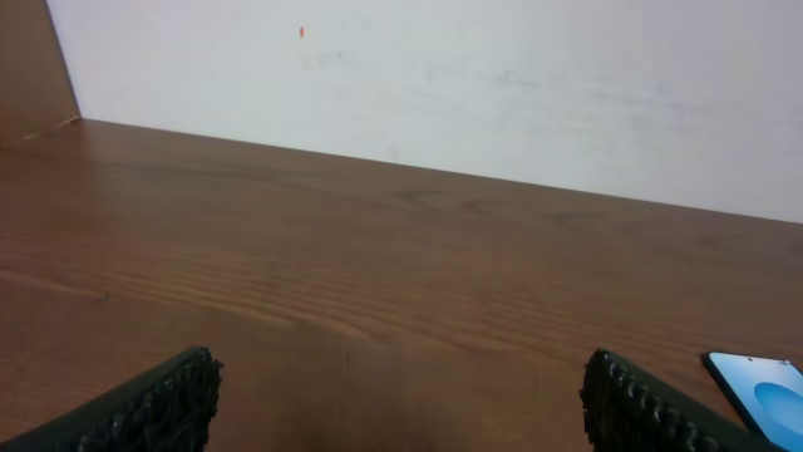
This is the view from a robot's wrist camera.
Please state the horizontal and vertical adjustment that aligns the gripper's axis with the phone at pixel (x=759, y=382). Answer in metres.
right by 0.280 and down by 0.177
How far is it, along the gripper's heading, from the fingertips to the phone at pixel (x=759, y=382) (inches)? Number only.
6.4
